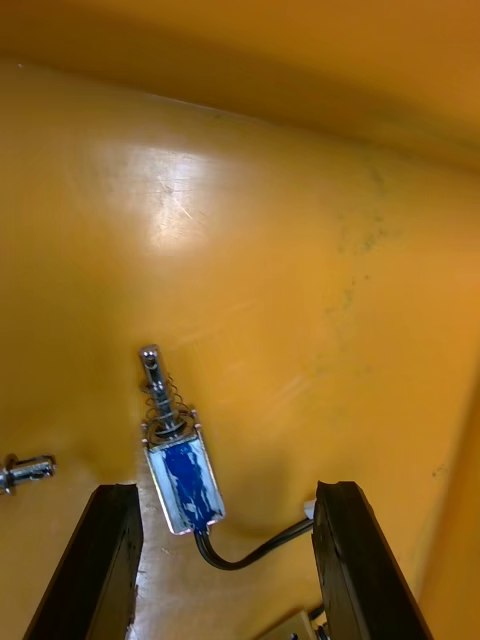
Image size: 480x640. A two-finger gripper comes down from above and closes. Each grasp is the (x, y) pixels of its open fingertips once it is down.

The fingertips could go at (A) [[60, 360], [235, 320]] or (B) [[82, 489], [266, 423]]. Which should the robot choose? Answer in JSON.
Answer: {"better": "B", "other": "slips"}

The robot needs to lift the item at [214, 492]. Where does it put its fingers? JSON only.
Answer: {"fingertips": [[102, 463], [234, 410]]}

